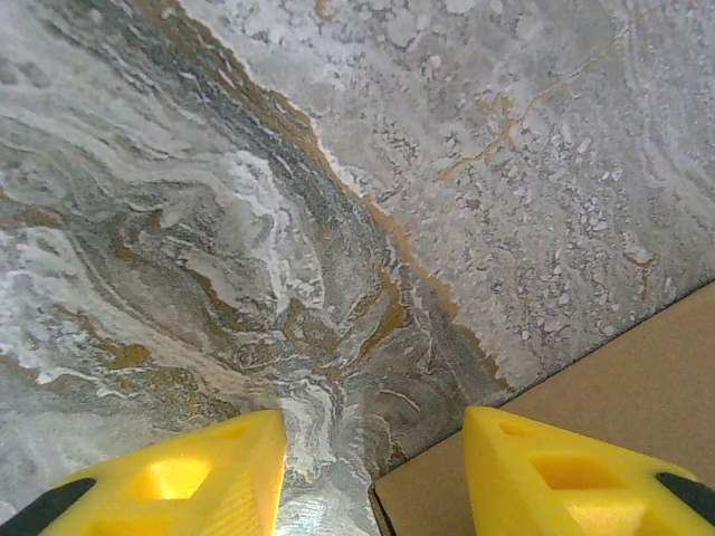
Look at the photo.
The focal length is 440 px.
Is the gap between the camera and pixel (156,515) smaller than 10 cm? Yep
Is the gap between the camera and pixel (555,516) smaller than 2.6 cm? Nope
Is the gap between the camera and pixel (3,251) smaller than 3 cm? Nope
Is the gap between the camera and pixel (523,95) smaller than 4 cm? Nope
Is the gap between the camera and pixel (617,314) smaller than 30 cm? Yep
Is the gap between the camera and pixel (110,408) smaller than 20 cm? Yep
